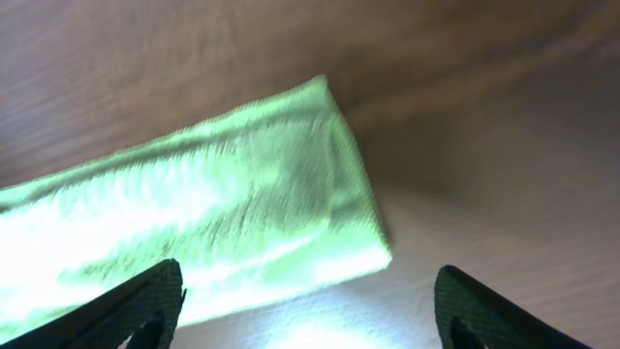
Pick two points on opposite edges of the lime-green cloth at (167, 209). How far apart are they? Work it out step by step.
True size: about 11.4 cm
Edges: (147, 142), (202, 320)
Apparent size = sqrt((202 - 147)^2 + (320 - 142)^2) = 186 px
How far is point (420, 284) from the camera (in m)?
0.159
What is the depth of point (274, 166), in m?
0.168
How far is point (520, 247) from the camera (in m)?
0.149
